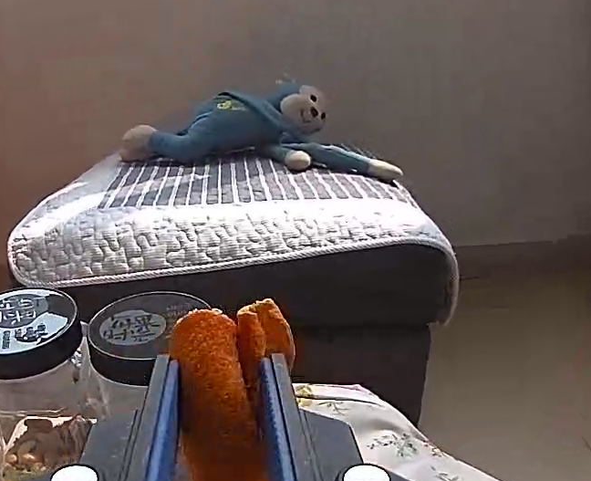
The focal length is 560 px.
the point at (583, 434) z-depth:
82.2 cm.
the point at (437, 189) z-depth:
132.3 cm.
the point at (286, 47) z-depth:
116.9 cm.
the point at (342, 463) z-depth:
8.7 cm.
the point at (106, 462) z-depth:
8.3 cm.
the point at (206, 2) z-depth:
111.4 cm.
